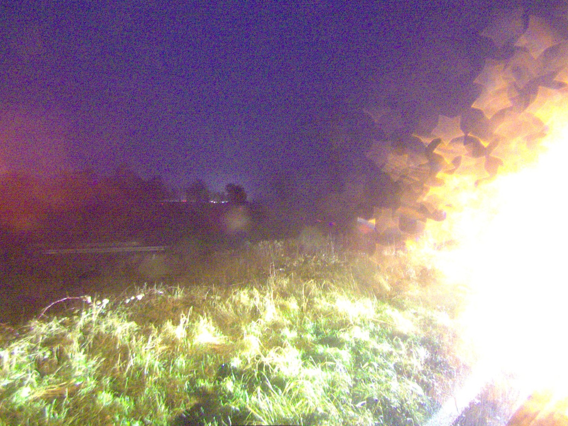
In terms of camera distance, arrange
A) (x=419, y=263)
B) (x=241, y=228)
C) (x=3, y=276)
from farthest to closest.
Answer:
(x=241, y=228), (x=3, y=276), (x=419, y=263)

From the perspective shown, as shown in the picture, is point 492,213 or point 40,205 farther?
point 40,205

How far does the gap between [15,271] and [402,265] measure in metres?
24.5

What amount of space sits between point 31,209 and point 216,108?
83.4m

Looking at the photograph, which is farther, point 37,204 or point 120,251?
point 37,204

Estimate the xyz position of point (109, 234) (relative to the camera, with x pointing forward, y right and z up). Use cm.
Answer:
(5700, -2896, -340)

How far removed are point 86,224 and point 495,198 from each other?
74096 millimetres

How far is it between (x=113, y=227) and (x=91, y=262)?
164 ft

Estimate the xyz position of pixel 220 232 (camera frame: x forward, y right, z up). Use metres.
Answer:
(57.46, -10.56, -3.05)

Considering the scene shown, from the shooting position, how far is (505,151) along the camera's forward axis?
28.7 metres

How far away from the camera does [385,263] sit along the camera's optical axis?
9135mm

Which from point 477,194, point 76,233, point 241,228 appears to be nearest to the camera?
point 477,194

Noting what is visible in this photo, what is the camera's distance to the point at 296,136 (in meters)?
2.17

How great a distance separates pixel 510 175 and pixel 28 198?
275ft

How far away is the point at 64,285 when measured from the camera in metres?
24.2

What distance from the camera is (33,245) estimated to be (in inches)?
1270

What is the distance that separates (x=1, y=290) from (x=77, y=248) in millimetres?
8364

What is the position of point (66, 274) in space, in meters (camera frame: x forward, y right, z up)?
(24.98, -15.85, -4.31)

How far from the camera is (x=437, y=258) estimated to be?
28.9 ft

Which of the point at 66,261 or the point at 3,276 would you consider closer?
the point at 3,276

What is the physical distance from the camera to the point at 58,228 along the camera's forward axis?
222ft

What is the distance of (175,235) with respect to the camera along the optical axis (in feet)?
164

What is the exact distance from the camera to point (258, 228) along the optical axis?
66.8 meters
